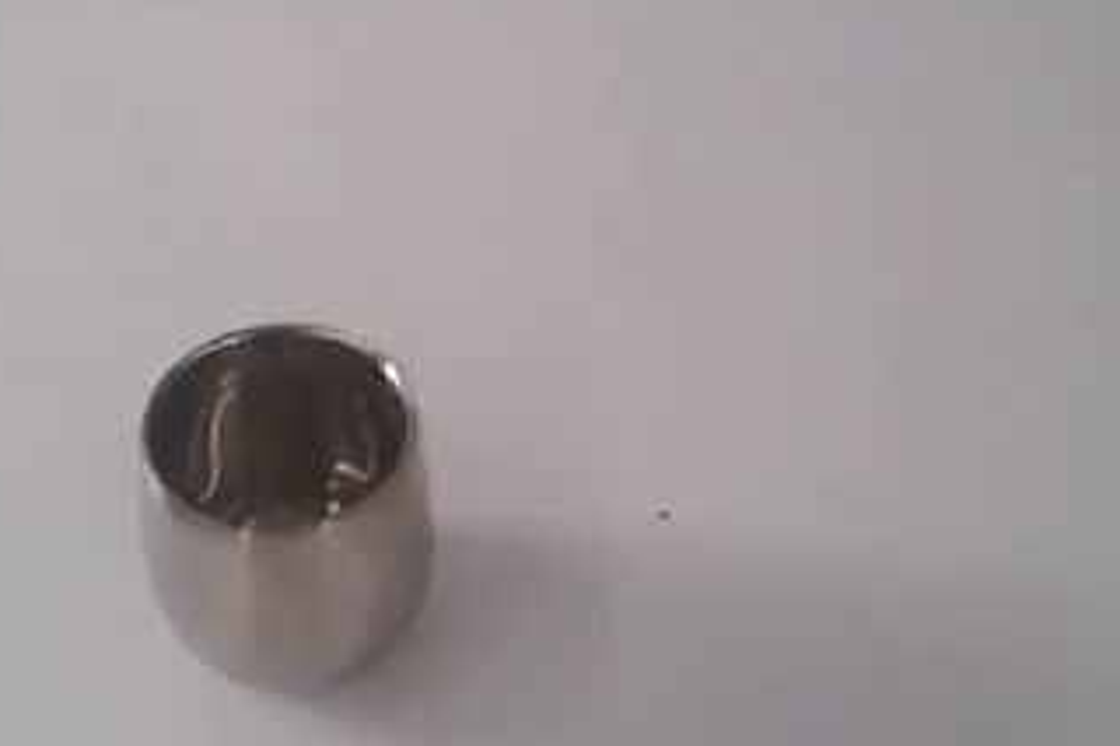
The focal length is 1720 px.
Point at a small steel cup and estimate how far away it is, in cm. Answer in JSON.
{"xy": [306, 541], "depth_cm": 40.3}
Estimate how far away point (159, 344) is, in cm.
55.2
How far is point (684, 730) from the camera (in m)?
0.445
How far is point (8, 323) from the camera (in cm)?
56.4
